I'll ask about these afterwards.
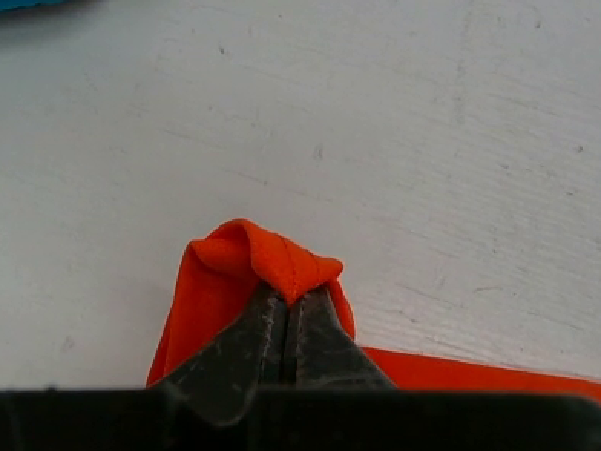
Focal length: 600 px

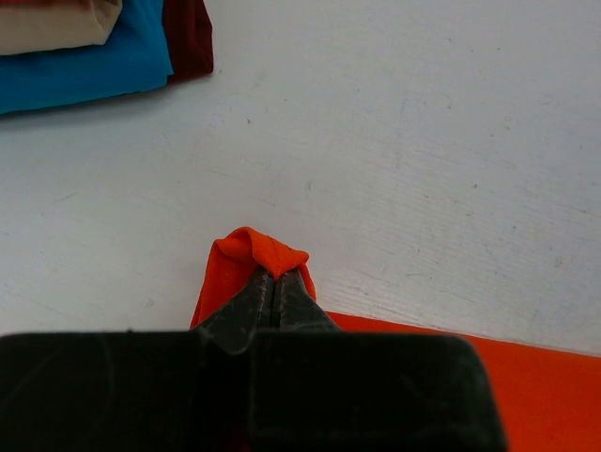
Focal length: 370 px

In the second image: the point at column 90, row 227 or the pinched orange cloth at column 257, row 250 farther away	point at column 90, row 227
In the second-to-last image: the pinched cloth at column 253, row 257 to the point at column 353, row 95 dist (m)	0.14
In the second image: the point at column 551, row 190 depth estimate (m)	0.25
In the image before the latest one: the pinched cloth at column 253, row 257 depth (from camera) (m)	0.14
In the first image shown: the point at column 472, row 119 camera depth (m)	0.26
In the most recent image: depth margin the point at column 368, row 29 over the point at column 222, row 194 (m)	0.04
